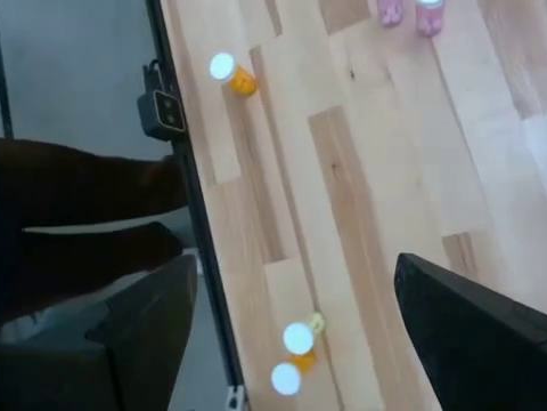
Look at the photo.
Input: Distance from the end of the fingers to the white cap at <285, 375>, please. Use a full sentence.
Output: The distance separating the white cap at <285, 375> from the fingertips is 245 mm.
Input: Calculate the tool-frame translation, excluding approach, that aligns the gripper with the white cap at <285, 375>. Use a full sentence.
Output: In the end effector's frame, pointing the fingers straight at the white cap at <285, 375> calls for a shift of 9 mm right and 192 mm down.
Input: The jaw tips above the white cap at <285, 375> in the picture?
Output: Yes.
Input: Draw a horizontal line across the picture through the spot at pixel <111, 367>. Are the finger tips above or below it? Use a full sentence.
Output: In the picture, the finger tips are above the spot at pixel <111, 367>.
